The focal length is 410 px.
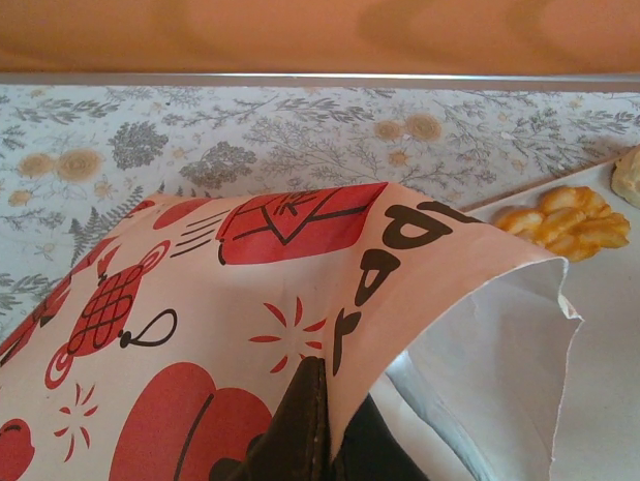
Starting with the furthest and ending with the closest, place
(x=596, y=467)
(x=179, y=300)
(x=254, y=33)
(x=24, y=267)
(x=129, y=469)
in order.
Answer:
(x=254, y=33) → (x=24, y=267) → (x=596, y=467) → (x=179, y=300) → (x=129, y=469)

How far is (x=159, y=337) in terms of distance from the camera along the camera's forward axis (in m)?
0.15

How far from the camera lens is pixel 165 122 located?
0.42 m

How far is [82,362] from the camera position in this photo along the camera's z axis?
0.528 ft

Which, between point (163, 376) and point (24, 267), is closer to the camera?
point (163, 376)

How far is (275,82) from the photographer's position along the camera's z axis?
465mm

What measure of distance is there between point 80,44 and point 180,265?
1.364 feet

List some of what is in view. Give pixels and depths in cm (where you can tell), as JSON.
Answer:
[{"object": "tray", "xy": [607, 333], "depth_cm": 33.7}, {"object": "printed paper", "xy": [194, 302], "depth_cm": 15.6}, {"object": "pale bun", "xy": [637, 174]}]

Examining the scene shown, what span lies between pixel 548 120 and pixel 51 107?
0.55 m

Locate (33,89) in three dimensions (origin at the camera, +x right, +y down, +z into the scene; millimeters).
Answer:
(-314, -165, 434)

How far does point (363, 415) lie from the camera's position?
0.217 feet

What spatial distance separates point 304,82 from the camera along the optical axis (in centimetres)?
46.8

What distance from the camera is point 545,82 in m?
0.49

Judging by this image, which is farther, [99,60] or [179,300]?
[99,60]

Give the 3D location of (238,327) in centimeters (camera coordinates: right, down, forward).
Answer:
(-2.9, 3.1, 14.4)

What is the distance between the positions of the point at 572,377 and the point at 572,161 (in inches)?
9.14

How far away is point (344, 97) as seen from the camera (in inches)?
17.89

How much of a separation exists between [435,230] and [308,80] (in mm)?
414
